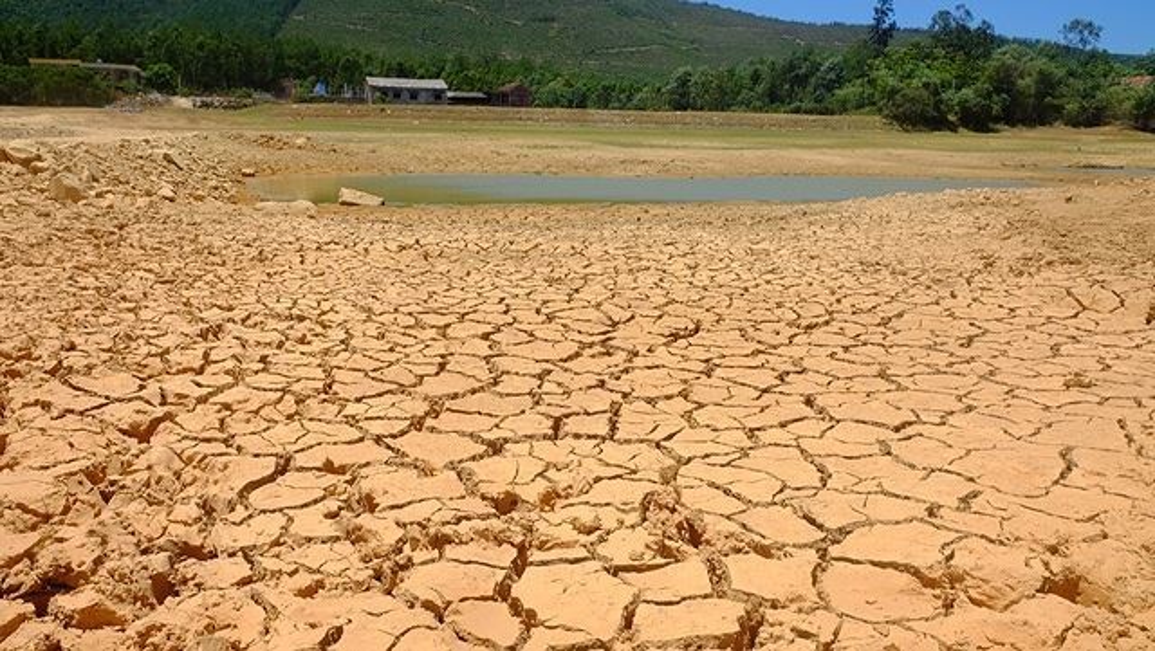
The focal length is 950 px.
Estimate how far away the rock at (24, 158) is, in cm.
935.2
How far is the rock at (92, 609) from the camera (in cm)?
243.8
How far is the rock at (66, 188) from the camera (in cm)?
833.6
